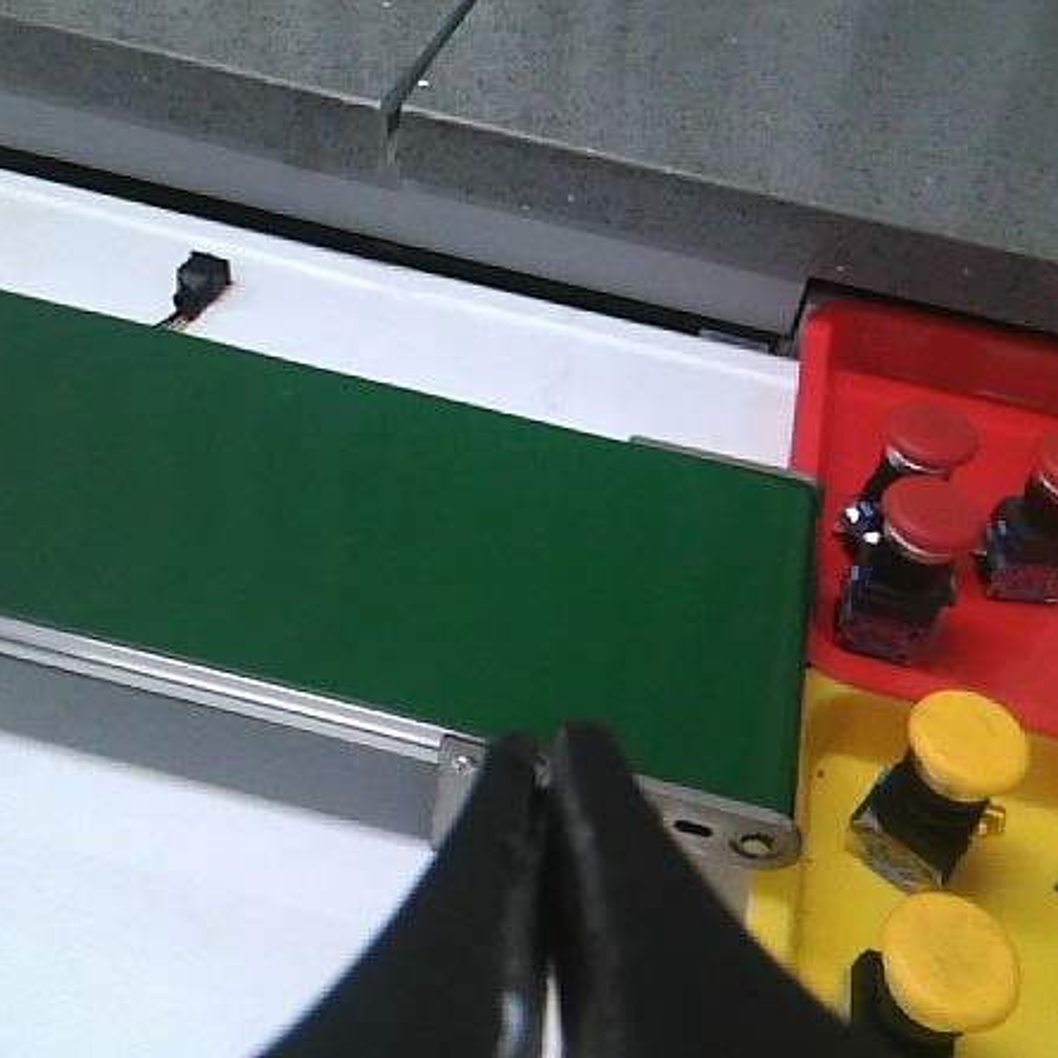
Asked which side of the yellow button at pixel x=947, y=956 the green conveyor belt at pixel x=450, y=564 is on, which answer would be a lie, left or right? Return JSON. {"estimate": "right"}
Knock the red button at pixel x=933, y=433 into the green conveyor belt at pixel x=450, y=564: which way does the green conveyor belt at pixel x=450, y=564 go on camera, right or left? Return JSON. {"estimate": "left"}
Would a student be correct in claiming the camera is closer to the yellow button at pixel x=947, y=956 than to the red button at pixel x=933, y=433? Return JSON. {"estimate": "yes"}
